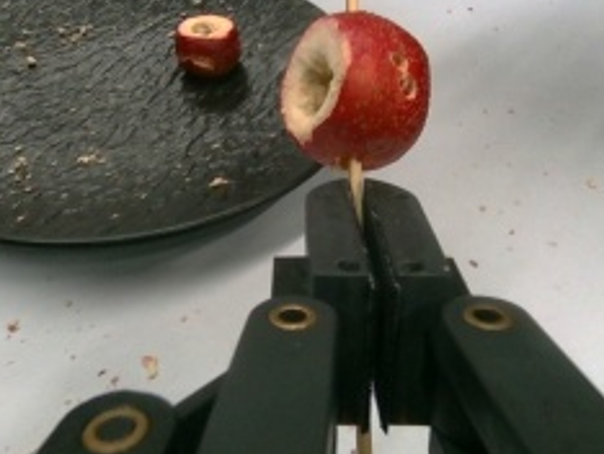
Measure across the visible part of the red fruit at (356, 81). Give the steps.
Real size ≈ 2.6 cm
Edge pixels: (349, 162), (363, 13)
Size in the image = √((363 - 349)² + (162 - 13)²) = 150 px
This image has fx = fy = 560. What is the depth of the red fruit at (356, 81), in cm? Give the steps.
Distance from the camera = focal length × real size / size in the image = 560 × 2.6 / 150 = 9.7 cm
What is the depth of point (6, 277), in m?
0.187
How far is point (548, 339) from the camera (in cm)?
6.6
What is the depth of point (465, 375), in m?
0.063
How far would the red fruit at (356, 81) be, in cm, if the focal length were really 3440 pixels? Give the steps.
Distance from the camera = focal length × real size / size in the image = 3440 × 2.6 / 150 = 59.6 cm
